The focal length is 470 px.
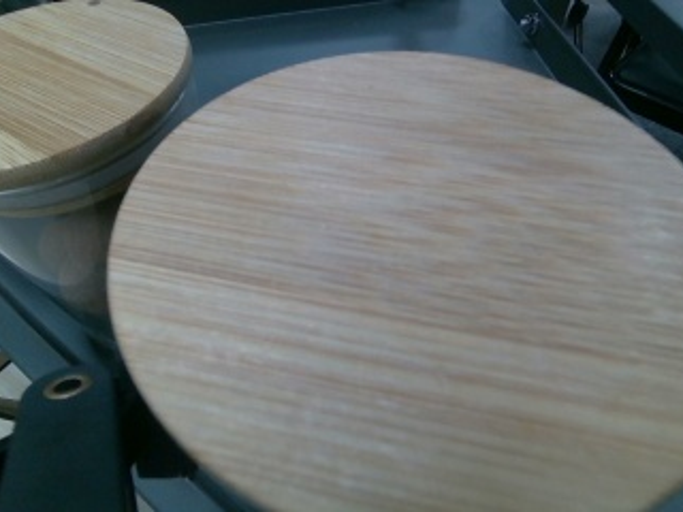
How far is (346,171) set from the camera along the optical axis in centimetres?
7.5

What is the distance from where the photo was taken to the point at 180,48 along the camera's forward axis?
0.112 meters

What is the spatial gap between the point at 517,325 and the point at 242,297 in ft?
0.121

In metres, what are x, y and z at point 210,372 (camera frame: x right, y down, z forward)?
(-0.017, 0.015, 0.059)

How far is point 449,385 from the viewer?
0.057 m

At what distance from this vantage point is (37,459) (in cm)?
6.2

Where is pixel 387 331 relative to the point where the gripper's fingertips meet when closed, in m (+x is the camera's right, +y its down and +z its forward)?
(-0.004, 0.003, -0.052)

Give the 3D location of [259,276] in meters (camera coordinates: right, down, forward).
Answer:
(-0.012, 0.003, 0.065)

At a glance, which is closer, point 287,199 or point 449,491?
point 449,491

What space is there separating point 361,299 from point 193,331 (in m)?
0.023

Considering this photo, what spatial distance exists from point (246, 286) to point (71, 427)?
34 mm

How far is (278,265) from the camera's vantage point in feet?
0.217

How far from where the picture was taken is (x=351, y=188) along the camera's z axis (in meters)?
0.073

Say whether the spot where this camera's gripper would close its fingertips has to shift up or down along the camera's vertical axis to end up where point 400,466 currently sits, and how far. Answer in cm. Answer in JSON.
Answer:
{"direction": "down", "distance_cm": 1.7}

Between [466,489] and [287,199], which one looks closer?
[466,489]

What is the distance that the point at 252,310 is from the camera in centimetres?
6.3

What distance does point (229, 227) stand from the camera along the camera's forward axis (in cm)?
7.0

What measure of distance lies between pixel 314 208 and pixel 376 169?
0.012 m

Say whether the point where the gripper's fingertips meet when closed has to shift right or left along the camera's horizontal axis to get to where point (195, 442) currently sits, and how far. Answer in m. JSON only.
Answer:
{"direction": "left", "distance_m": 0.027}

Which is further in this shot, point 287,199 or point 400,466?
point 287,199

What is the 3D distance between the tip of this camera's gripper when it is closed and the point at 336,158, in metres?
0.044

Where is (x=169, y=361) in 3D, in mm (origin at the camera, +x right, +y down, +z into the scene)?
(-22, 14, 60)

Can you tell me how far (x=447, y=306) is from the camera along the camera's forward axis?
6.2 centimetres

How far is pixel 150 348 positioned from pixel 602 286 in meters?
0.061
